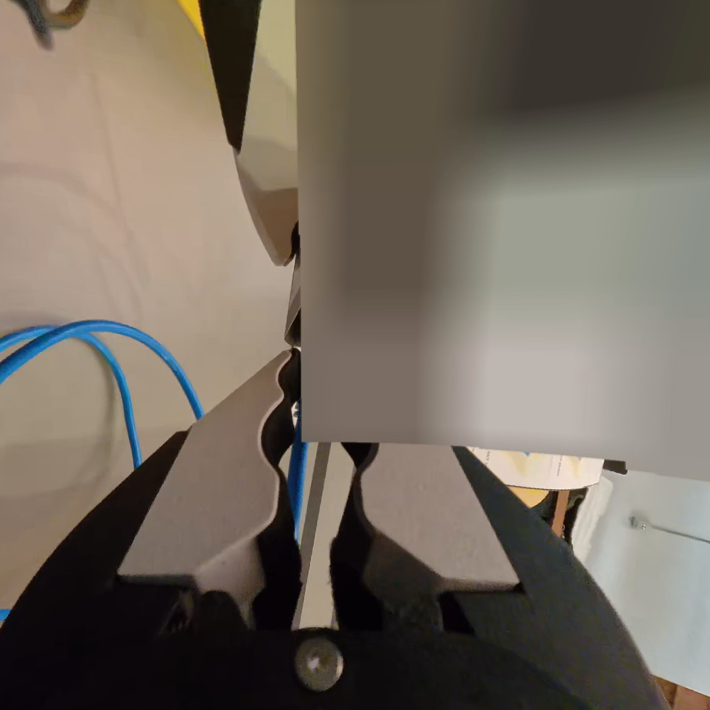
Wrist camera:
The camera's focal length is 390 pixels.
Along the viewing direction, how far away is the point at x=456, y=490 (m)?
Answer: 0.079 metres
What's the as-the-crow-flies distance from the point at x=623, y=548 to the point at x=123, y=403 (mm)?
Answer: 4962 millimetres
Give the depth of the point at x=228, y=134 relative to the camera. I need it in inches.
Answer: 4.3 inches
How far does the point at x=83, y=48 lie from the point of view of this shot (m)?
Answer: 0.247 metres
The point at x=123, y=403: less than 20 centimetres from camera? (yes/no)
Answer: No
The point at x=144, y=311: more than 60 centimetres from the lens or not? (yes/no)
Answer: No
